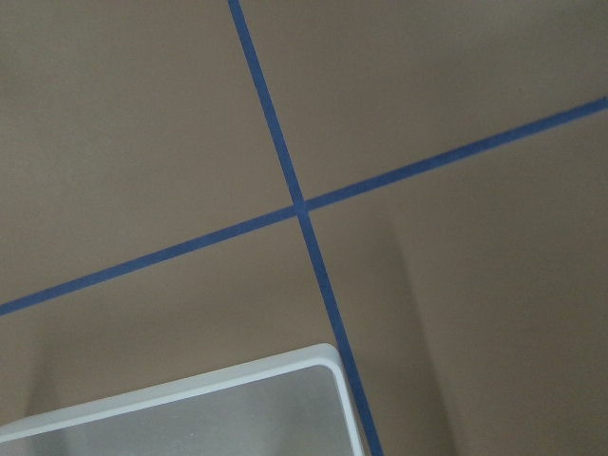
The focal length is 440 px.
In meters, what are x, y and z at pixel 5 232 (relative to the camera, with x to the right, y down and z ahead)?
(-0.284, 0.002, 0.418)

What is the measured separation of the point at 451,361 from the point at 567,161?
0.623ft

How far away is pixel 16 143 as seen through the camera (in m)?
0.422

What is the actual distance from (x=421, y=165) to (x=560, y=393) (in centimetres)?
21.5

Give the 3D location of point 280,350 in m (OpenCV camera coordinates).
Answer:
(-0.021, 0.104, 0.383)

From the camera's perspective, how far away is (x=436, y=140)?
1.234ft

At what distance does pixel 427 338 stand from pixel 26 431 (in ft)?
1.005

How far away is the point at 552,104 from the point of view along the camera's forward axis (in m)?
0.366

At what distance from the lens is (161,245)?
40.0cm

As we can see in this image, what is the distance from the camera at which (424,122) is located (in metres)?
0.378

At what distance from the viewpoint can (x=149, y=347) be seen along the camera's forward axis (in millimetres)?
396

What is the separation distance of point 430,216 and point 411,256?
3.8 cm

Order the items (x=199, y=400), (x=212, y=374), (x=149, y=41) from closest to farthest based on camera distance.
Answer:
(x=212, y=374) < (x=199, y=400) < (x=149, y=41)

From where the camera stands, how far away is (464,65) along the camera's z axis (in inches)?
14.82

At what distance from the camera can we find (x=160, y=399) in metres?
0.294

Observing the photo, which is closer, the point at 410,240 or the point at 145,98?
the point at 410,240

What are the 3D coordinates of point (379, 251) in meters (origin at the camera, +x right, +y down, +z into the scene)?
(0.064, 0.018, 0.377)

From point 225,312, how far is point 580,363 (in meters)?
0.295

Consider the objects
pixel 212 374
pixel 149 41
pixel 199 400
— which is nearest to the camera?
pixel 212 374

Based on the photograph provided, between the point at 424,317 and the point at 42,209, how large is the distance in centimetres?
36.2

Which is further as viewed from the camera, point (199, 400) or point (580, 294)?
point (199, 400)

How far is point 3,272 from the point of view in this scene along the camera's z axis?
0.416 metres

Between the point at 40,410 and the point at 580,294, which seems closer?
the point at 580,294
